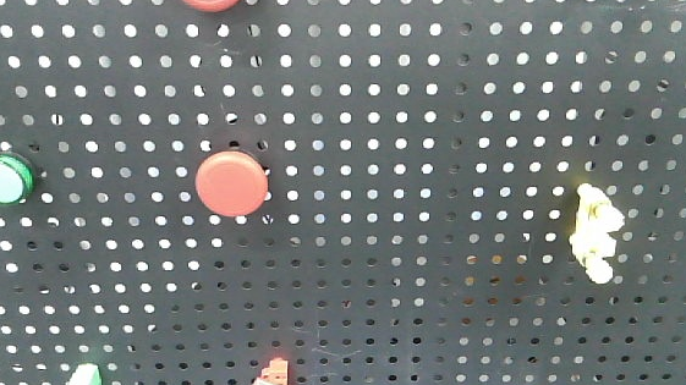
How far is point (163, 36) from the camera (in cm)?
31.5
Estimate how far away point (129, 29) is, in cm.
31.3
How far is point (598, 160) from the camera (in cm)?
35.3
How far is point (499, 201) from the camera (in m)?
0.361
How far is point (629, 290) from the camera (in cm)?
39.2
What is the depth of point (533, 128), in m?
0.342
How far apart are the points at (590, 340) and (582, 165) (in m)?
0.129
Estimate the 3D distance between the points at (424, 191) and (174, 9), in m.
0.169
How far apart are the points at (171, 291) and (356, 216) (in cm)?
12.8
